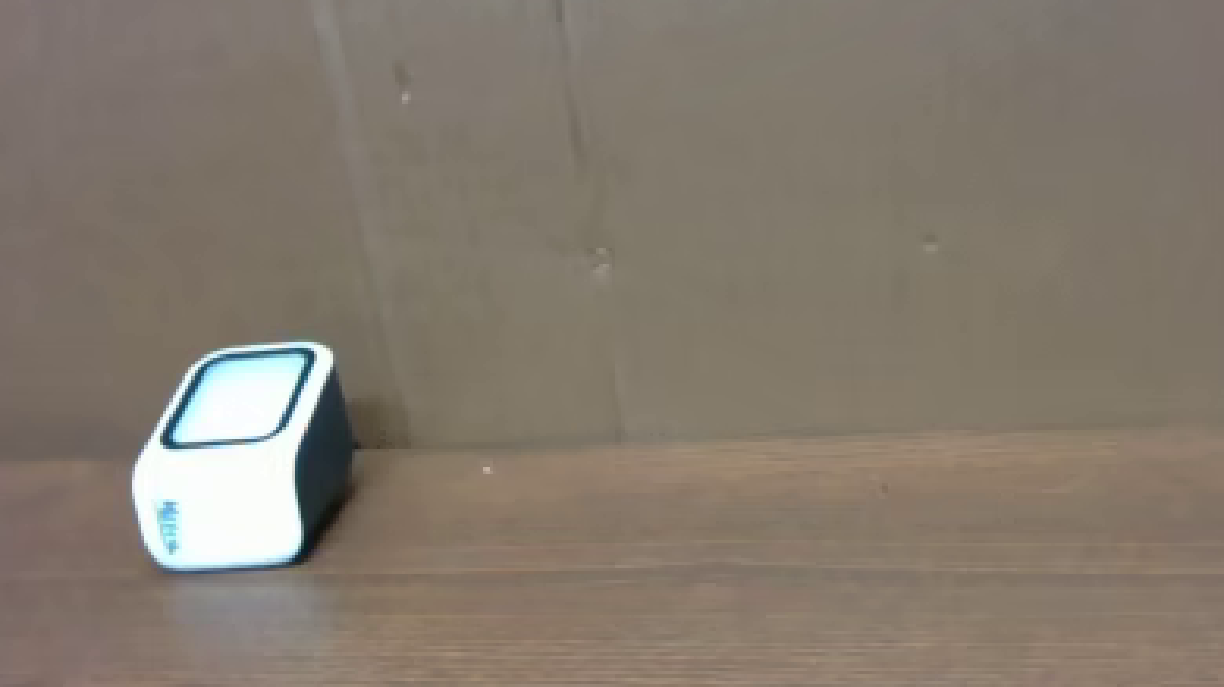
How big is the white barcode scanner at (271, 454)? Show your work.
Real size ≈ 11.2 cm
Edge pixels: (137, 463), (350, 450)
Size in the image = √((350 - 137)² + (463 - 450)²) = 213 px
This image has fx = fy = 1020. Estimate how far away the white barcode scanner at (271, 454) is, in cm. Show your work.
Depth = focal length · real size / size in the image = 1020 · 11.2 / 213 = 53.6 cm
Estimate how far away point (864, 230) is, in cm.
58.2
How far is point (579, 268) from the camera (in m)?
0.618
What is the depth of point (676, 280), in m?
0.612
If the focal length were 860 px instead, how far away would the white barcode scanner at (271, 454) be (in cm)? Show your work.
Depth = focal length · real size / size in the image = 860 · 11.2 / 213 = 45.2 cm
